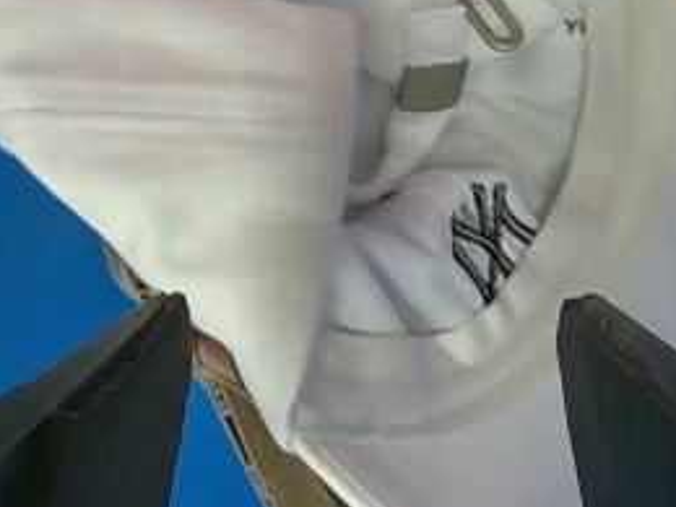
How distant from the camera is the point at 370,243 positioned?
27.1cm

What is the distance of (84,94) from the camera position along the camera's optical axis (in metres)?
0.22

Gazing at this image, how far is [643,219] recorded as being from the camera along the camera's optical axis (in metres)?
0.30

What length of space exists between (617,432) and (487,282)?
18.1 centimetres

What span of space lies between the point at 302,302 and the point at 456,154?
0.10 meters

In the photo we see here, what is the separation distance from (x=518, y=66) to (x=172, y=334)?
186mm

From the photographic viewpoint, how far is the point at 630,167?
0.30m

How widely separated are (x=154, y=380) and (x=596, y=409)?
56 millimetres

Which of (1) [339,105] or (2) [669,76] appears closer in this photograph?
(1) [339,105]

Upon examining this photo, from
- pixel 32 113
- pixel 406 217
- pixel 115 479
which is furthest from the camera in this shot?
pixel 406 217

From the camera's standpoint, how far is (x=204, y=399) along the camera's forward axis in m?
0.41

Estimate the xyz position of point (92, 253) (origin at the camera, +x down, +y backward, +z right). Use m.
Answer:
(0.000, -0.374, -0.089)

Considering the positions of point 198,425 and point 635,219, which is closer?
point 635,219

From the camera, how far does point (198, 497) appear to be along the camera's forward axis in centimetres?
41.5

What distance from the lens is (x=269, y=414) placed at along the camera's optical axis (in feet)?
0.77

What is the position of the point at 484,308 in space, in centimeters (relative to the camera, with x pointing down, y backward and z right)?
(1.6, -29.5, 4.3)

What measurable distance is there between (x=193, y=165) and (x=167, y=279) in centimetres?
2.6

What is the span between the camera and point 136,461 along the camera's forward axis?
124mm

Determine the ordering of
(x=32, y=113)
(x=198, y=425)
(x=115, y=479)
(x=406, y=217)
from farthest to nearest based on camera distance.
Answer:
(x=198, y=425), (x=406, y=217), (x=32, y=113), (x=115, y=479)

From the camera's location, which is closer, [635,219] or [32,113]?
[32,113]

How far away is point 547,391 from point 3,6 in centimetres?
17.9

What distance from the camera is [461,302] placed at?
0.957ft

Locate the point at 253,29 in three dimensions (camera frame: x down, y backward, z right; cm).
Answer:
(-5.1, -22.8, -1.9)
